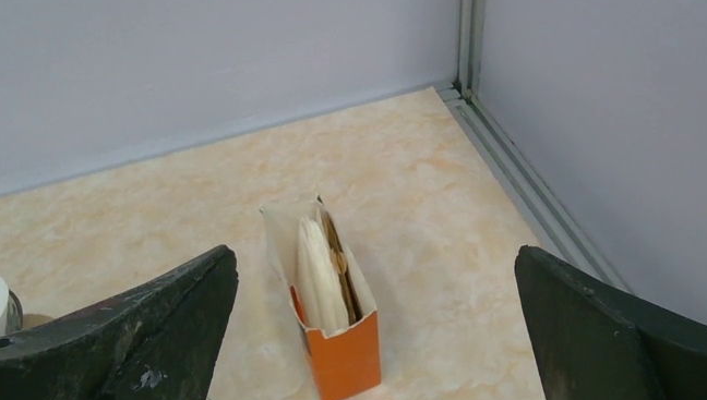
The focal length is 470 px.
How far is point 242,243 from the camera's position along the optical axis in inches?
22.37

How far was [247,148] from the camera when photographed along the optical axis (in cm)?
68.8

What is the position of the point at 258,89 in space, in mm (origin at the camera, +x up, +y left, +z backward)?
(162, 138, -700)

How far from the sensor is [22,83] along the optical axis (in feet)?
2.01

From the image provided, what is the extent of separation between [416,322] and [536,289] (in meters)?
0.36

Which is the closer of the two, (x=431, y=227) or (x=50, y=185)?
(x=431, y=227)

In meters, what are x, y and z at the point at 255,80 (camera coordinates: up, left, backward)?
(0.173, 0.139, -0.689)

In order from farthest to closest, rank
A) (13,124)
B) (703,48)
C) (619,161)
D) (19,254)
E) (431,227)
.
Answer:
(13,124) → (19,254) → (431,227) → (619,161) → (703,48)

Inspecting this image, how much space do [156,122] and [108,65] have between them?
9.9cm

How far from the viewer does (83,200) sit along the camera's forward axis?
656mm

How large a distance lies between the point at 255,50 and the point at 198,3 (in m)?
0.09

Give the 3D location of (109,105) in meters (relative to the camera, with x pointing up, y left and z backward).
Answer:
(0.129, 0.329, -0.661)

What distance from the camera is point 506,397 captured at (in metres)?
0.41

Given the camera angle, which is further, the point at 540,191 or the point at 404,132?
the point at 404,132

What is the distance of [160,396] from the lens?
103mm

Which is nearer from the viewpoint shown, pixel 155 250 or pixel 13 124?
pixel 155 250

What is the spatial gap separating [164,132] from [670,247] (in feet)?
2.16

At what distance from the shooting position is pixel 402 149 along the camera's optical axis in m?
0.65

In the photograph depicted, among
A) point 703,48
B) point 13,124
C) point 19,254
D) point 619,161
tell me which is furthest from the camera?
point 13,124

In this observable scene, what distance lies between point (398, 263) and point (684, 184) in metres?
0.28

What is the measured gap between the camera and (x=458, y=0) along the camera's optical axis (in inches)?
26.65

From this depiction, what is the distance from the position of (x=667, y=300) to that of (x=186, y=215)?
1.814 feet

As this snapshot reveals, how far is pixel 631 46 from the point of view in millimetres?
403
